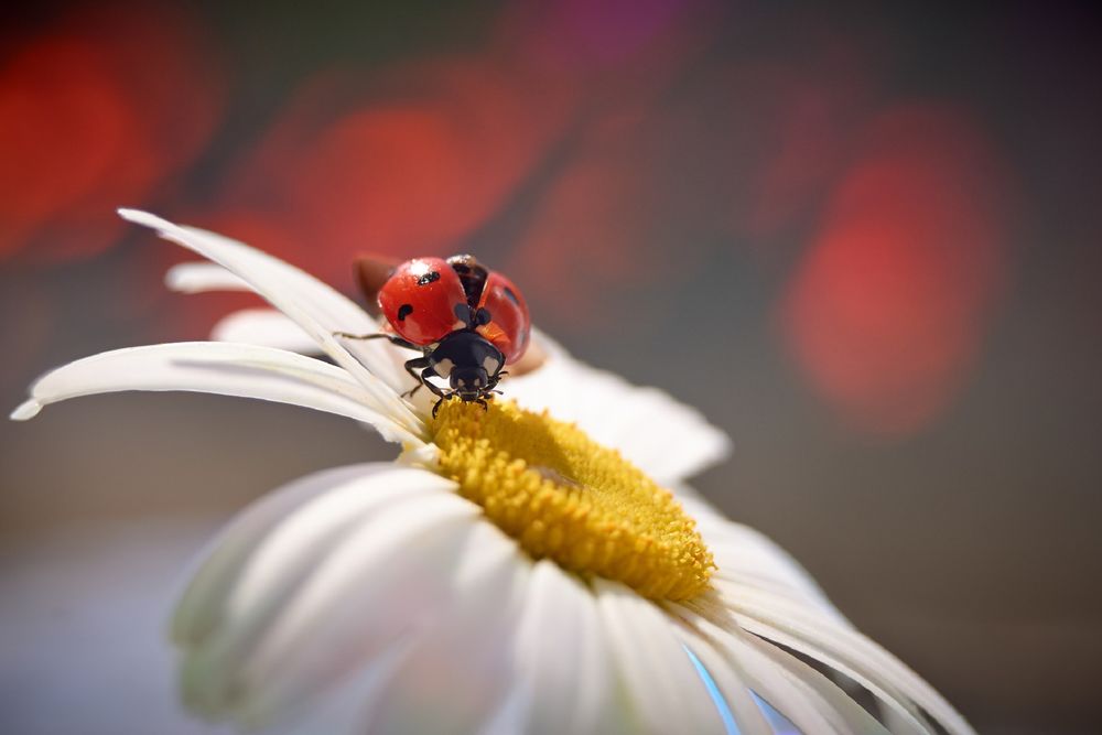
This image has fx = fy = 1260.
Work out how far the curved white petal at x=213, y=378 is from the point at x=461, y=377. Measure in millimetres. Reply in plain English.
Going straight from the curved white petal at x=213, y=378 to the point at x=461, y=377 covers 14 mm.
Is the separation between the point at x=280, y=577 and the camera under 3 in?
Yes.
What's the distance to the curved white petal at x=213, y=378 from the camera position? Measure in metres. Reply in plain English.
The z-distance from the camera to the curved white petal at x=213, y=378 is 0.05 m.
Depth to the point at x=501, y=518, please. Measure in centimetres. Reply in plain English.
The estimated depth of the point at x=501, y=518 from the camera is 5 cm.
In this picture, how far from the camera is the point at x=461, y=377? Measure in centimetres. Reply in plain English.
The range from the camera to the point at x=461, y=377 is 6 cm.
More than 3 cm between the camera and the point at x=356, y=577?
Yes.
